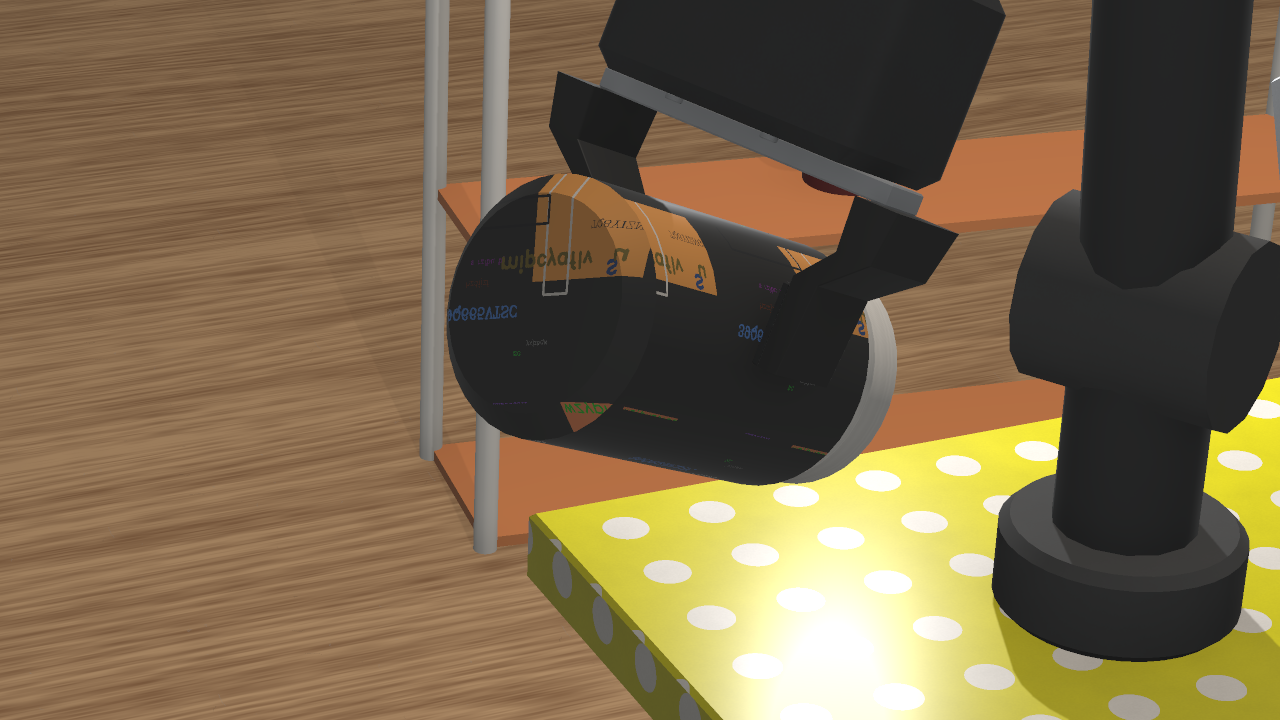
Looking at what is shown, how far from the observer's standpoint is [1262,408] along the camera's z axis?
135.4 centimetres

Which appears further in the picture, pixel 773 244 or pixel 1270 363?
pixel 1270 363

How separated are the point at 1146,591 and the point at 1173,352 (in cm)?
9.2

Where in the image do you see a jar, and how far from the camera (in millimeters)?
(651,338), 792 millimeters

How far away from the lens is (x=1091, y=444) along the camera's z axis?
3.764ft

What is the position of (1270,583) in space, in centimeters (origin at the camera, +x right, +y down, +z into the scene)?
(23.8, 8.4, 121.6)

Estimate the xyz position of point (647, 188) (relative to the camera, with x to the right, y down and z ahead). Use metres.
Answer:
(0.006, -0.135, 2.544)

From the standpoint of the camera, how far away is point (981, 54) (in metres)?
0.829

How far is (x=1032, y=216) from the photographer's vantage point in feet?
8.289

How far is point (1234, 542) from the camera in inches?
46.06

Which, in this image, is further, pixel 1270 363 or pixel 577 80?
pixel 1270 363

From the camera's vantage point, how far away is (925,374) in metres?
2.813

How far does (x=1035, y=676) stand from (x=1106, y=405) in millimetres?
100

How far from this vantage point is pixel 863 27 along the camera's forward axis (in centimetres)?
80.4

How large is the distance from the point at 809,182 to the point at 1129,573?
4.701ft

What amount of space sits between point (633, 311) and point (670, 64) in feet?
0.271

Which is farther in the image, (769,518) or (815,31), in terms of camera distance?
(769,518)

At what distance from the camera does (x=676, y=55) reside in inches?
33.06
